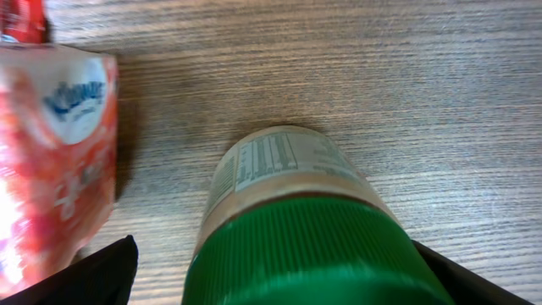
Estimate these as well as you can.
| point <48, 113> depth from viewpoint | 72 mm |
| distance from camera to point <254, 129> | 124 mm |
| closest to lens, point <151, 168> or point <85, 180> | point <85, 180> |
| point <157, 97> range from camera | 116 mm |
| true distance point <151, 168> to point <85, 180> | 34 mm |
